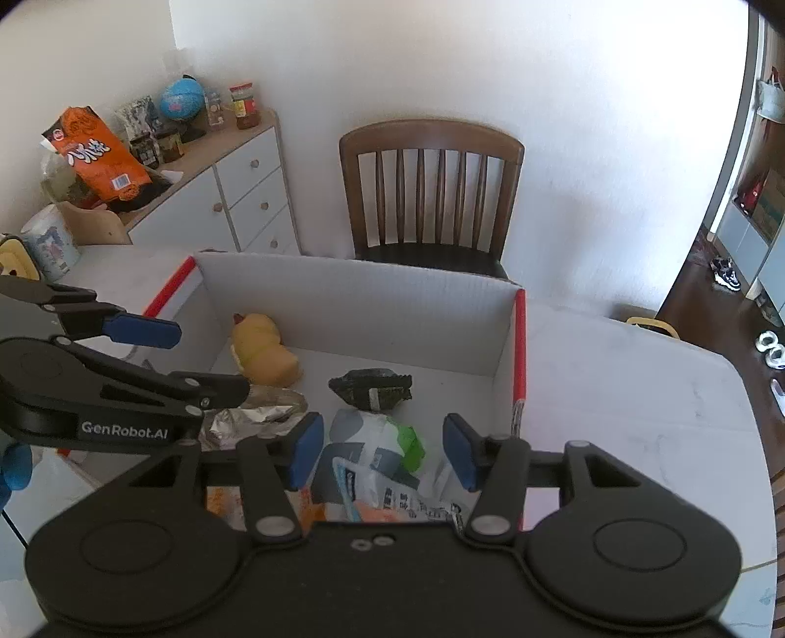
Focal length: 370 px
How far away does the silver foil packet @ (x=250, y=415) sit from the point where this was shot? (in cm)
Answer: 24.7 centimetres, roughly.
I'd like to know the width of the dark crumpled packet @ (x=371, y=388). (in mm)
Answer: Around 31 millimetres across.
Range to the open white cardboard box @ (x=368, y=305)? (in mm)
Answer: 283 millimetres or so.
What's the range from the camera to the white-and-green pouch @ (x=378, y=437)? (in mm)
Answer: Somewhere near 234 millimetres.
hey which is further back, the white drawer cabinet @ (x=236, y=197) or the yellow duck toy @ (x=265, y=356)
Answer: The white drawer cabinet is farther.
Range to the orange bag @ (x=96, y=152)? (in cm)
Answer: Close to 42.8 centimetres.
